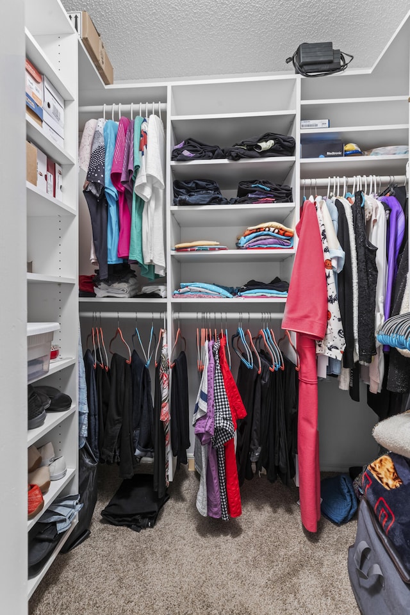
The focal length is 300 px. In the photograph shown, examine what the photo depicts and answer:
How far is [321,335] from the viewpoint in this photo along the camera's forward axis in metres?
1.38

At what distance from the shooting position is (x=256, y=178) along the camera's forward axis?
187 centimetres

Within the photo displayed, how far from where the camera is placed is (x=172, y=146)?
1722 millimetres

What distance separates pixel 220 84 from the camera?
5.30 ft

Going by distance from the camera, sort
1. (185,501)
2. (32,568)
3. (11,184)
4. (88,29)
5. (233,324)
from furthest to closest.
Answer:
(233,324) > (185,501) > (88,29) > (32,568) > (11,184)

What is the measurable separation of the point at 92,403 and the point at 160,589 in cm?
87

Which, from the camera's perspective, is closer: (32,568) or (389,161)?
(32,568)

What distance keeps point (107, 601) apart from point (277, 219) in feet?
6.77

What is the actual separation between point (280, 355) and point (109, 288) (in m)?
1.05

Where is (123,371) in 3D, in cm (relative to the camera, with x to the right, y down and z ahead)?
(-45, 36, 165)

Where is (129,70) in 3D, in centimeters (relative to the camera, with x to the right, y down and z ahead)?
(-52, -162, 203)

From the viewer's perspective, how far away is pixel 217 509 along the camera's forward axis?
4.86 feet

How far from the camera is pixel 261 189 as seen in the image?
1696 mm

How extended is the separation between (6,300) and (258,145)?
1.61m

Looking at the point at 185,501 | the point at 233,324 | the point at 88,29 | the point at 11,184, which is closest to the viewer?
the point at 11,184

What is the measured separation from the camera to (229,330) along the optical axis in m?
2.08

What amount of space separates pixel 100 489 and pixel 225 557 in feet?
2.80

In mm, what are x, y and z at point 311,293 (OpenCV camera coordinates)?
(507, -65, 1408)

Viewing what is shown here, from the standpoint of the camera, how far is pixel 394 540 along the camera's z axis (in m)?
0.94

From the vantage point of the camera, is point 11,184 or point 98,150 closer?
point 11,184

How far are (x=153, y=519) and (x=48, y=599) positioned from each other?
1.69ft

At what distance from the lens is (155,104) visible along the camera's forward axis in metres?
1.68

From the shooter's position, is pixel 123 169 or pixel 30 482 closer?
pixel 30 482
